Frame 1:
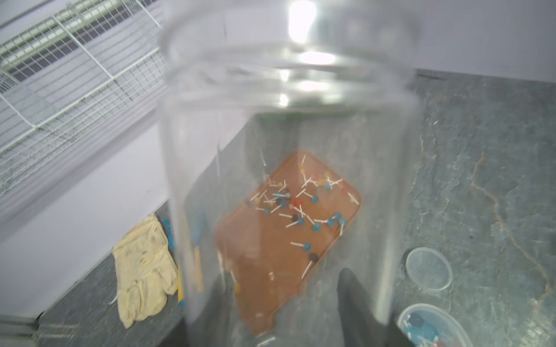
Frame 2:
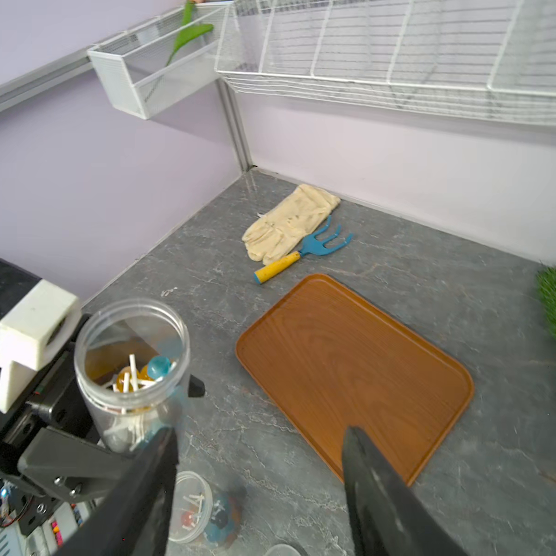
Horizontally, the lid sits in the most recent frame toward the left.
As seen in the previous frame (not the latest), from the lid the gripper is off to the left.
